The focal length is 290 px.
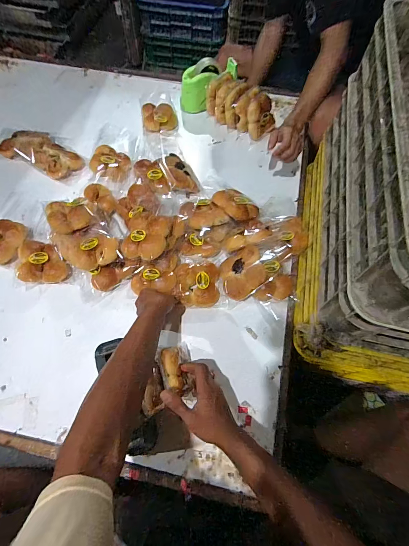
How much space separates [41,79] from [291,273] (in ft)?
3.72

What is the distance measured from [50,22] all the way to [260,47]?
116.3cm

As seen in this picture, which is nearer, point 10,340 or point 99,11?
point 10,340

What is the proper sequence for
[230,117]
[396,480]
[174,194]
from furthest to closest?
[230,117] → [174,194] → [396,480]

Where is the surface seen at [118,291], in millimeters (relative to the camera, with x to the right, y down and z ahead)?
(-201, 45, 672)

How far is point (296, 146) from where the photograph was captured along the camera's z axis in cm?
78.0

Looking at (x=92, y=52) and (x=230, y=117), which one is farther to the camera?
(x=92, y=52)

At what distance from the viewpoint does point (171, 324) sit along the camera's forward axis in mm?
652

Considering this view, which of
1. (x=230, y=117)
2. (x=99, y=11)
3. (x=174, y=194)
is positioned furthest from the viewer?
(x=99, y=11)

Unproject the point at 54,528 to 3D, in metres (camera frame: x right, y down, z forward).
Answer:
(-0.122, 0.208, 0.223)

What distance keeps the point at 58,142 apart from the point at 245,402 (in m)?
0.91

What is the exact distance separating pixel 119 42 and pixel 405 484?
2068 millimetres

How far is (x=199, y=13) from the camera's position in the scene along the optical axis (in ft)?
4.58

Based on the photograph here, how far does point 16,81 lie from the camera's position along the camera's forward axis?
3.451 feet

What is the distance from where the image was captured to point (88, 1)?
1.47 m

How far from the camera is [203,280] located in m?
0.67

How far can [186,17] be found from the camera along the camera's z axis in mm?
1422

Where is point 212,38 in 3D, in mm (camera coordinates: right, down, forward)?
(37, -1130, 1443)

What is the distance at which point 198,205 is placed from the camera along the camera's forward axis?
75.1 cm

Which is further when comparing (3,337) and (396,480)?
(3,337)

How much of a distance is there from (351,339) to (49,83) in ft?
4.17

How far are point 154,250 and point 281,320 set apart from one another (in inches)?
13.16

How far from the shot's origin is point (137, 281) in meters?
0.67
